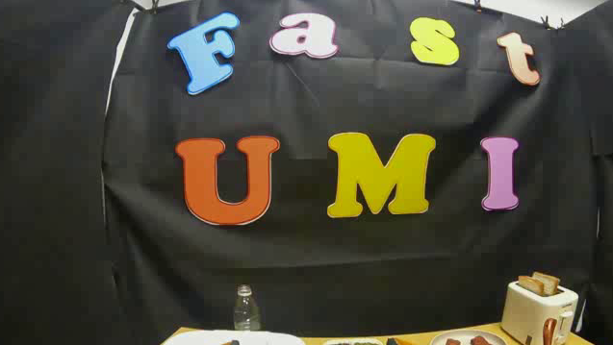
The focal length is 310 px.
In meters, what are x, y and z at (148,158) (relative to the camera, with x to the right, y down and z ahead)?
(-0.484, -0.065, 0.859)

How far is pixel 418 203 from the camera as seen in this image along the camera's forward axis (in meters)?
0.848

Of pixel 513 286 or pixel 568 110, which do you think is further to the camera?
pixel 568 110

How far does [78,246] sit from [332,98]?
891 mm

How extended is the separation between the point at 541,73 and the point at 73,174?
60.83 inches

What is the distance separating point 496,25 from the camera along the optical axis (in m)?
0.879

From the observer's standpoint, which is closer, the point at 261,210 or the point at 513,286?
the point at 513,286

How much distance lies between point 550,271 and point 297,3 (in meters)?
1.325

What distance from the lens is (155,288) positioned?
31.67 inches

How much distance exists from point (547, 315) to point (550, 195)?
522 mm

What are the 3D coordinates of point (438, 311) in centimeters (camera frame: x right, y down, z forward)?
(41.1, 48.2, 79.9)

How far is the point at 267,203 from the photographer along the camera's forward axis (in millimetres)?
852

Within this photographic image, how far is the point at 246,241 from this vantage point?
0.839 m

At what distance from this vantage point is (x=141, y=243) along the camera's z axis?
825 mm

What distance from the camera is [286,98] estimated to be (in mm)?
883

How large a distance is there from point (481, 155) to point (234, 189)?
759 millimetres

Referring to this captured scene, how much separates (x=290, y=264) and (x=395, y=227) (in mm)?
327

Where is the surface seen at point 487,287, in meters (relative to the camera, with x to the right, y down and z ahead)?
(0.574, 0.397, 0.784)

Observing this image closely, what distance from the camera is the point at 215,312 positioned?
79.7 cm

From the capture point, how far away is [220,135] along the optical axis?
87.3 centimetres

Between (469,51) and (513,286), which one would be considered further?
(469,51)
